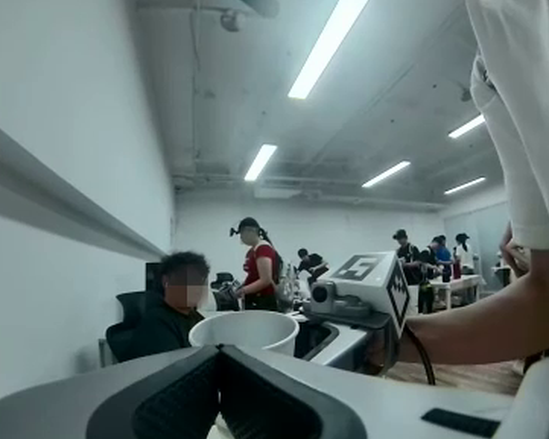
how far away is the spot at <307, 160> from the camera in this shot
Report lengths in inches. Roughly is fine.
205 in

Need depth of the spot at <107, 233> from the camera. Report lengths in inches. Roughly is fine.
53 in

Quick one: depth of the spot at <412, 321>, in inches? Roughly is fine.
10 in

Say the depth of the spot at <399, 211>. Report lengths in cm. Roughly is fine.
676 cm

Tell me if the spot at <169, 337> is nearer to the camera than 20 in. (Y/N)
N

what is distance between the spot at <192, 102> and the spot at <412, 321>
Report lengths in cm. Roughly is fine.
323 cm

